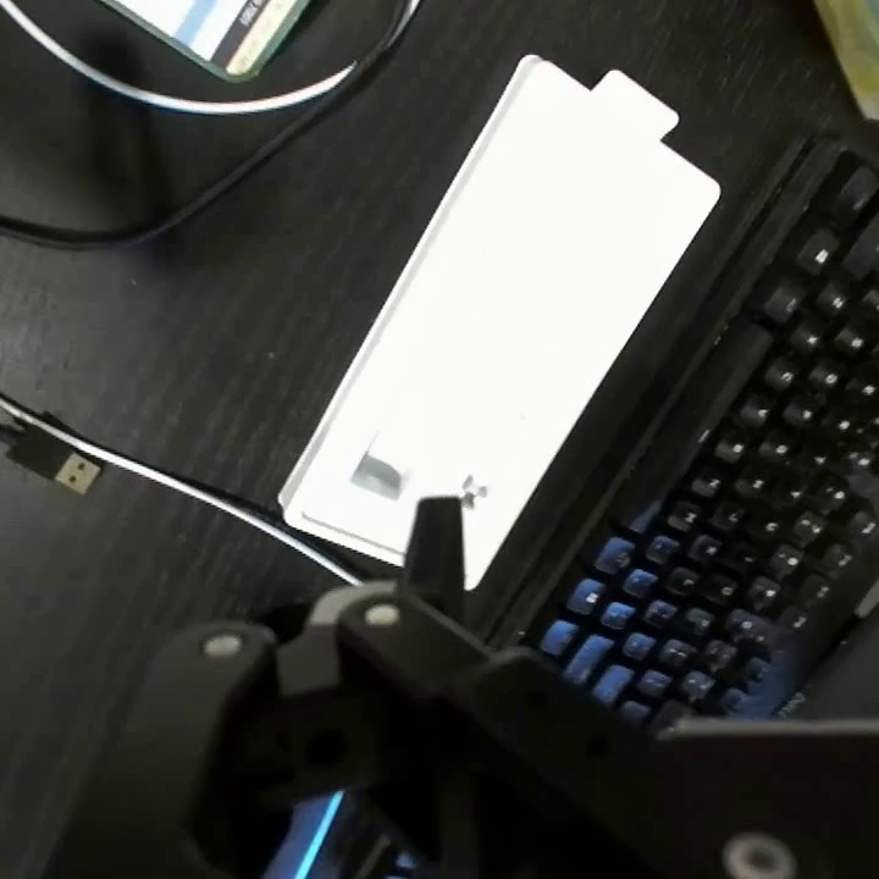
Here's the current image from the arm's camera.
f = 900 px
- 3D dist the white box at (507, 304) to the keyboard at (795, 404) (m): 0.134
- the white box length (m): 0.227
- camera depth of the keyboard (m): 0.394
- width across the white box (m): 0.098
